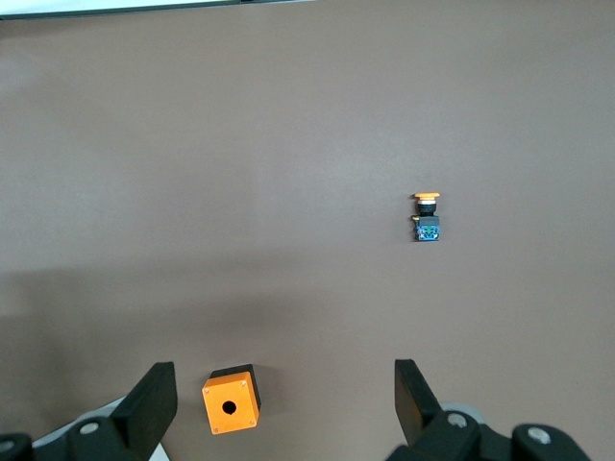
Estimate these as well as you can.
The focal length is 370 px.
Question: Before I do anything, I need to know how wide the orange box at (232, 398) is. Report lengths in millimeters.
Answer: 81 mm

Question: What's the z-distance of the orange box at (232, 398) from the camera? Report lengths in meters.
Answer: 0.575 m

